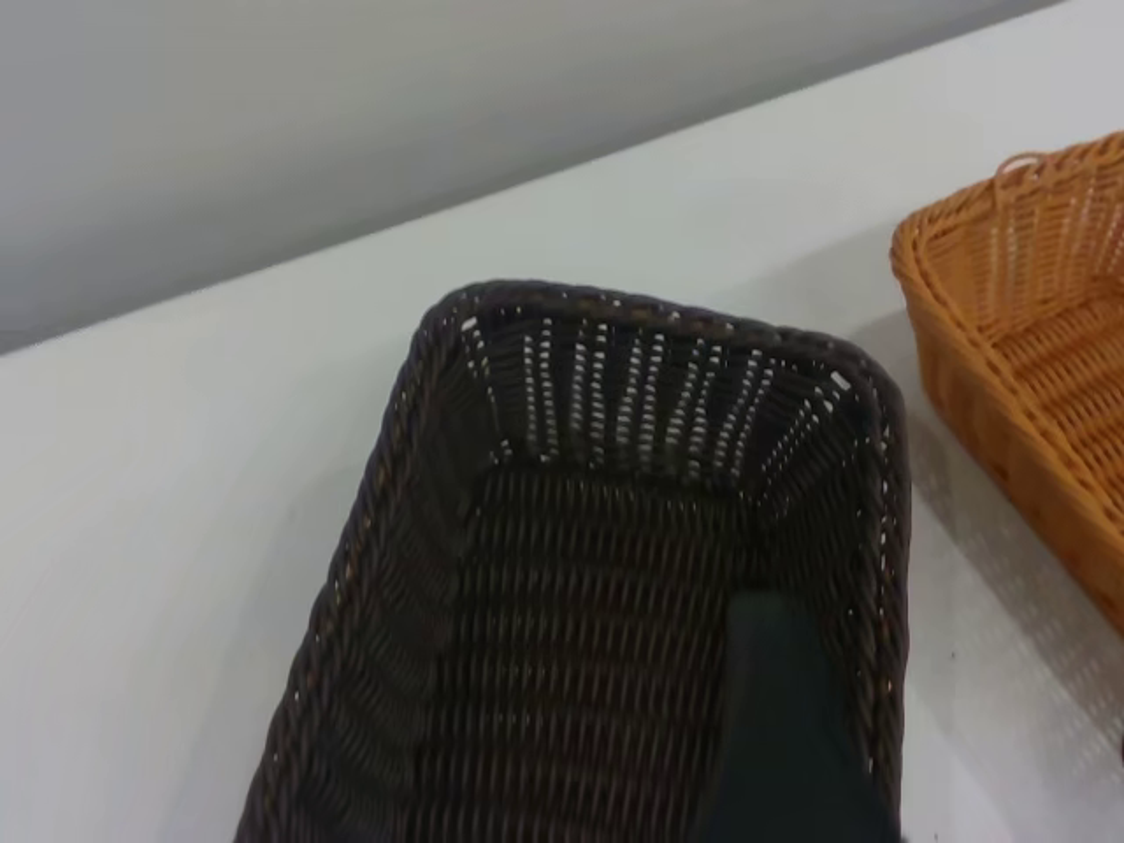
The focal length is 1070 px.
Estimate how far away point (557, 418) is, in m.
0.516
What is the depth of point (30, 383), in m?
0.570
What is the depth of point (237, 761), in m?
0.462
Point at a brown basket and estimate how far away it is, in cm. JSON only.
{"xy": [599, 464], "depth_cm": 52.8}
